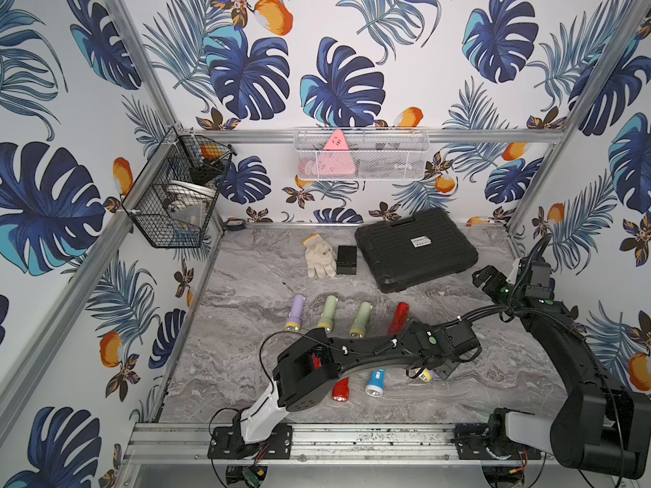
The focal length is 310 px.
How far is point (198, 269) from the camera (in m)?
1.13
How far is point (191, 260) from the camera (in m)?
1.07
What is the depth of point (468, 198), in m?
1.18
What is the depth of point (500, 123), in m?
0.94
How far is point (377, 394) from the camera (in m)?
0.82
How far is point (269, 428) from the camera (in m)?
0.62
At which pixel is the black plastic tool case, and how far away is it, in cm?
(399, 253), 106.0 cm
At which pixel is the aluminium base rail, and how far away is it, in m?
(160, 445), 0.769 m
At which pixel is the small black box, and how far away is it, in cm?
(347, 259), 108.3 cm
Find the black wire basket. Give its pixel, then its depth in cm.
(170, 203), 86.2 cm
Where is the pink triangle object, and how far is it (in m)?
(337, 154), 0.939 m
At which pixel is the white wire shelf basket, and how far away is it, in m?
(337, 154), 0.939 m
